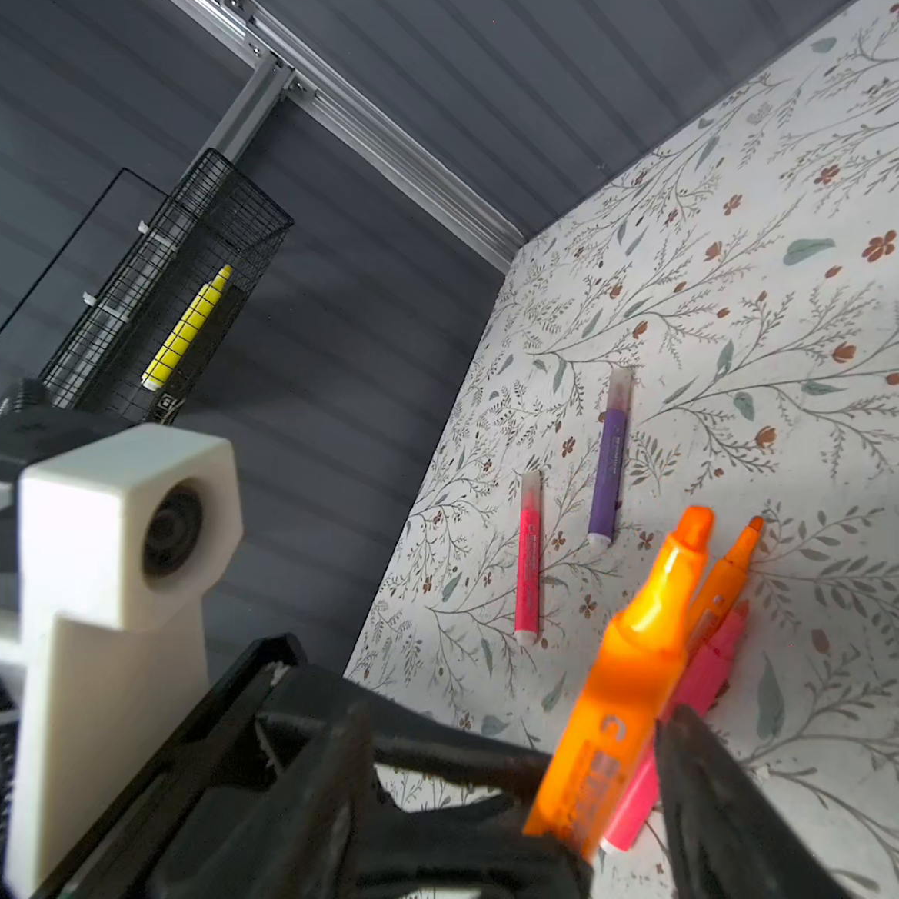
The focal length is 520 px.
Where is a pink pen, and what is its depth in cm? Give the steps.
Position in the image: (529, 537)
Endpoints: (526, 641), (533, 472)
Size in the image = √((533 − 526)² + (641 − 472)²) = 169 px
Actual size ≈ 13.3 cm
Distance from the camera = focal length × actual size / size in the image = 520 × 13.3 / 169 = 40.9 cm
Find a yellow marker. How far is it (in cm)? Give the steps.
Position in the image: (154, 377)
Endpoints: (148, 389), (226, 264)
Size in the image = √((226 − 148)² + (389 − 264)²) = 147 px
Actual size ≈ 12.3 cm
Distance from the camera = focal length × actual size / size in the image = 520 × 12.3 / 147 = 43.5 cm
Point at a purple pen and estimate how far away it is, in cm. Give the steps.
Position in the image: (616, 413)
Endpoints: (599, 549), (620, 368)
Size in the image = √((620 − 599)² + (549 − 368)²) = 182 px
Actual size ≈ 13.5 cm
Distance from the camera = focal length × actual size / size in the image = 520 × 13.5 / 182 = 38.6 cm
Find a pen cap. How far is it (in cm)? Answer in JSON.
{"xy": [667, 608], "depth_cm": 8.9}
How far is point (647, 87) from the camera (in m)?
0.532
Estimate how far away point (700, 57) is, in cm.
48.9
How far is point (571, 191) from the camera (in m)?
0.689
